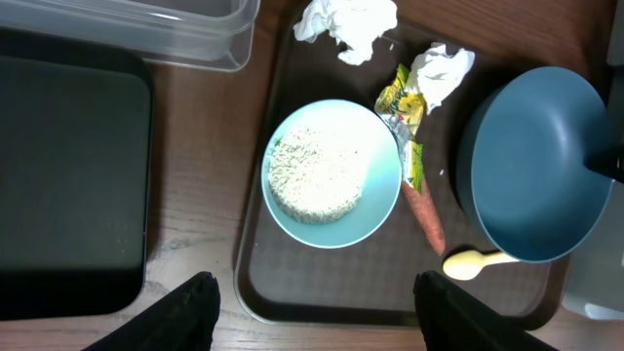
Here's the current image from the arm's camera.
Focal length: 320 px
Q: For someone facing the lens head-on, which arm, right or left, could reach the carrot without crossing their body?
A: left
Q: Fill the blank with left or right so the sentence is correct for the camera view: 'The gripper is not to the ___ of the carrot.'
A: right
